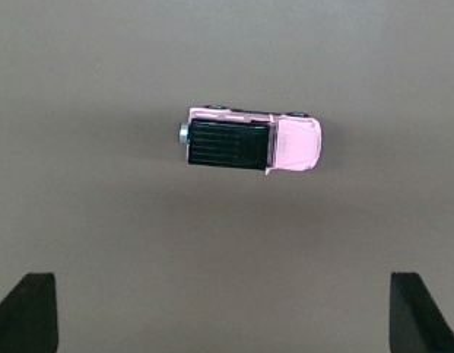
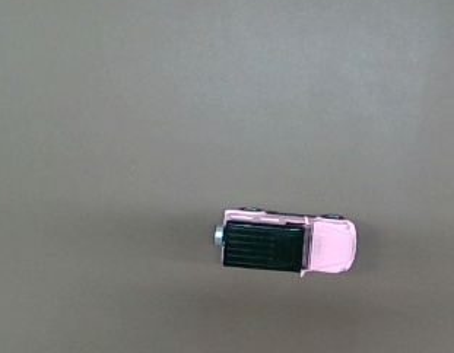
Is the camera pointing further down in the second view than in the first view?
no
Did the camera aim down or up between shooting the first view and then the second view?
up
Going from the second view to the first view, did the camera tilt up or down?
down
